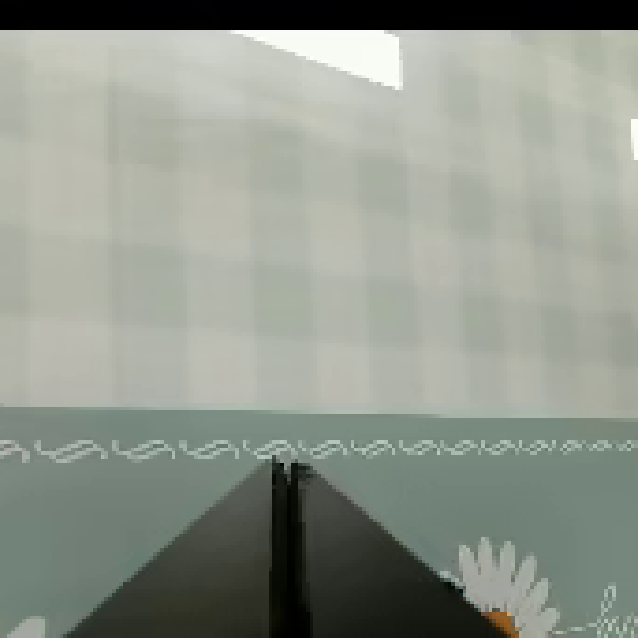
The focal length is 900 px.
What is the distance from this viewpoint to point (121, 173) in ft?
1.371

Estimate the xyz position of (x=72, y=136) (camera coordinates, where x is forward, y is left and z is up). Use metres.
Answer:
(0.406, 0.111, 0.083)

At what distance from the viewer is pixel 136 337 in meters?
0.402

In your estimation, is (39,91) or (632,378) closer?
(39,91)

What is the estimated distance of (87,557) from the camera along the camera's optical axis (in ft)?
1.195

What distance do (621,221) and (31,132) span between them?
451mm

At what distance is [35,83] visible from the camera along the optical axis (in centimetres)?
40.0

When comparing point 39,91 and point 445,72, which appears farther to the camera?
point 445,72

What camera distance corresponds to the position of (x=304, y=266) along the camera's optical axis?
0.474 meters

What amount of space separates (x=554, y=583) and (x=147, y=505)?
27.8 centimetres

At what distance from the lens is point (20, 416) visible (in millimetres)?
361

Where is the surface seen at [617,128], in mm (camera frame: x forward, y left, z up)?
(701, -230, 147)

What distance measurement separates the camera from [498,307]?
1.859 ft

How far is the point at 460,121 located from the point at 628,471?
264mm

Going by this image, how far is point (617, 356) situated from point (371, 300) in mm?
230

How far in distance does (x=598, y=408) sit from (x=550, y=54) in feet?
0.858

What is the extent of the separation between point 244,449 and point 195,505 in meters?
0.038

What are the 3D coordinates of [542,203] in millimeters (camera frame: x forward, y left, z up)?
(620, -153, 79)

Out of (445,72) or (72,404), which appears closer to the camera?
(72,404)

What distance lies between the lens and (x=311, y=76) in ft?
1.670

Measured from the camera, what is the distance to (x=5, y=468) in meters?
0.353
